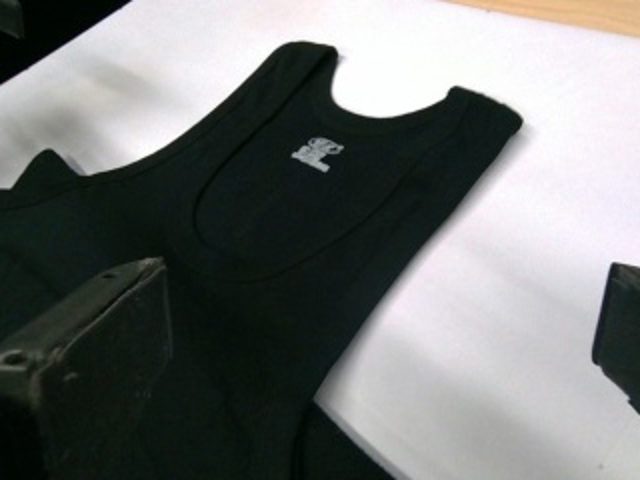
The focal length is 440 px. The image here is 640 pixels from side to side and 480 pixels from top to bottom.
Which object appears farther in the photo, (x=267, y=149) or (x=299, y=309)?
(x=267, y=149)

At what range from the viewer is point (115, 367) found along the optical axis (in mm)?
65

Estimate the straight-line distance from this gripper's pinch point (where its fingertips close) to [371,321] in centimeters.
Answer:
9.7

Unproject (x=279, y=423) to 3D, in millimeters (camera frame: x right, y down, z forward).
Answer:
(-17, 78, 185)

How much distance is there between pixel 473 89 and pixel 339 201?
0.119 m

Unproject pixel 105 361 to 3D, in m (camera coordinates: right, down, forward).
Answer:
(-0.030, 0.017, 0.063)

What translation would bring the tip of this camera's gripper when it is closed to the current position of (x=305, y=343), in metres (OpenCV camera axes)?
(-0.020, 0.041, 0.091)

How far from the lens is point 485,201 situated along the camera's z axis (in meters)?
0.224

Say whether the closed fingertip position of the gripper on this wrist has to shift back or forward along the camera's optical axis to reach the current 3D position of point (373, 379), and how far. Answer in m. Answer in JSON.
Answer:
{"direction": "forward", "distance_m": 0.076}

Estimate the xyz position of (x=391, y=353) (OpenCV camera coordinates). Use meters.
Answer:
(0.032, 0.050, 0.192)

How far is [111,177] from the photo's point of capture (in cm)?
32.1

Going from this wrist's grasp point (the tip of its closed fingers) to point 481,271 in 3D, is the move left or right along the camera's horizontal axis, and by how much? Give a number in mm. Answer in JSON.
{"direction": "right", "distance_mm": 63}

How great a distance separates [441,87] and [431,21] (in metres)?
0.084

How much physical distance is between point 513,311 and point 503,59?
7.31 inches

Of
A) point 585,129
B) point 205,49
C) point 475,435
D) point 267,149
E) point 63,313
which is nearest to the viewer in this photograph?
point 63,313

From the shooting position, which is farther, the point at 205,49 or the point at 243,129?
the point at 205,49

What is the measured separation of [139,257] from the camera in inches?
10.45

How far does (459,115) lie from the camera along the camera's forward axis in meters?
0.261

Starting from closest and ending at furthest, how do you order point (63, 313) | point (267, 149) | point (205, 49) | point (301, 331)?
point (63, 313) < point (301, 331) < point (267, 149) < point (205, 49)

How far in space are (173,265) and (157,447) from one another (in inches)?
3.91

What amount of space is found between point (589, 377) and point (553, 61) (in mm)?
205

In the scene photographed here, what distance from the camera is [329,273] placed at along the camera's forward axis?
22.1 cm

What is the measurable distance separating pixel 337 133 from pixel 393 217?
83 millimetres

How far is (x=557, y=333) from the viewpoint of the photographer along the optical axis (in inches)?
6.96

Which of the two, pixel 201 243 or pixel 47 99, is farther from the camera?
pixel 47 99

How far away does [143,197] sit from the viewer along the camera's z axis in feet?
0.980

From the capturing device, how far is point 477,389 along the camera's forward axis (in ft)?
0.569
